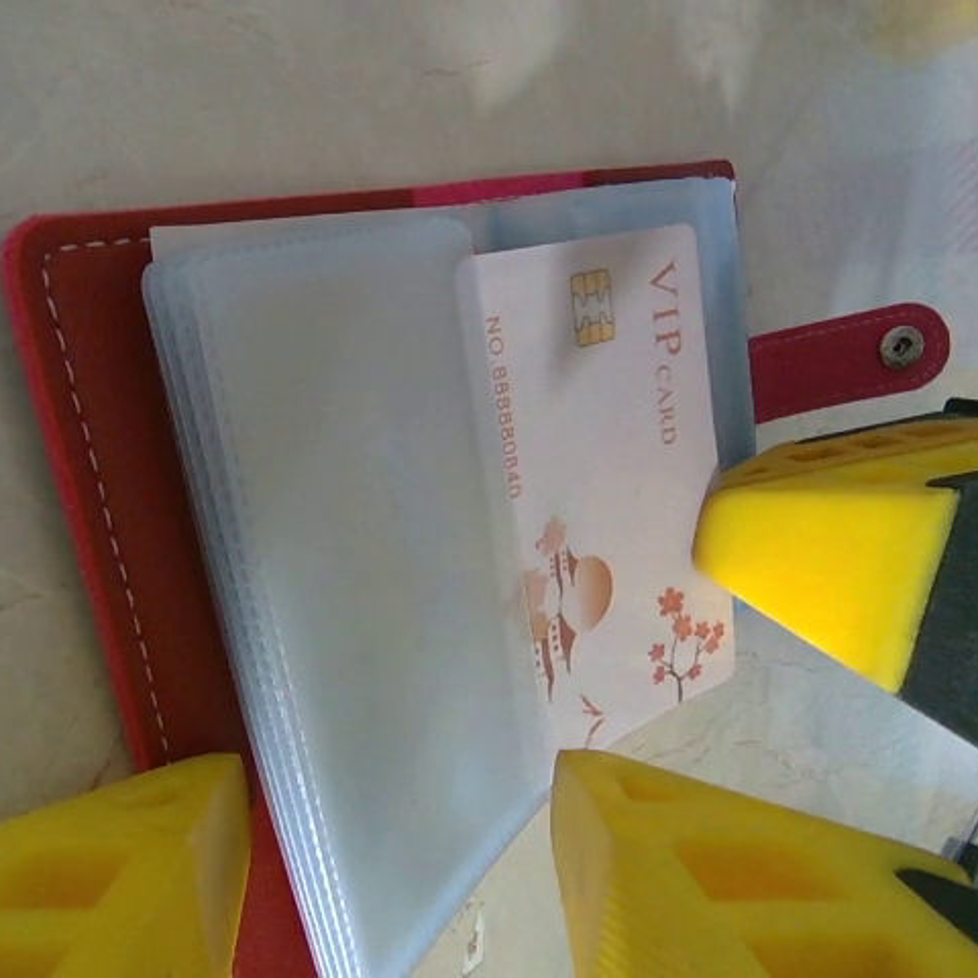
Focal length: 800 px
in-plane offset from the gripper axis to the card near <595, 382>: 3 centimeters to the right; 3 centimeters up
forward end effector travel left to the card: 5 centimeters
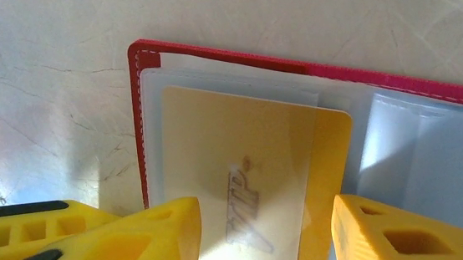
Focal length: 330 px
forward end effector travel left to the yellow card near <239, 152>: 1 centimeter
